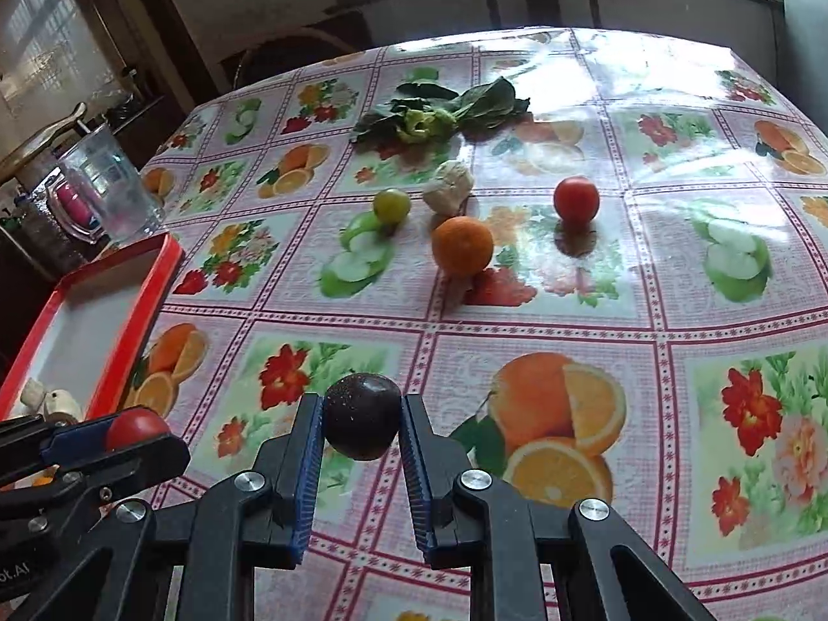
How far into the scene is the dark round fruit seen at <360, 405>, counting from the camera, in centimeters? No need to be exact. ~11 cm
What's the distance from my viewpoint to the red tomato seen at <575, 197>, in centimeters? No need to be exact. ~21 cm
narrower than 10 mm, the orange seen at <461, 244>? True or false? false
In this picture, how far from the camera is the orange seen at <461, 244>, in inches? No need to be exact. ~8 in
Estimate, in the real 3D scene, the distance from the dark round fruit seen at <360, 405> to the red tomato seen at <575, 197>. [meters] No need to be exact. ~0.19 m
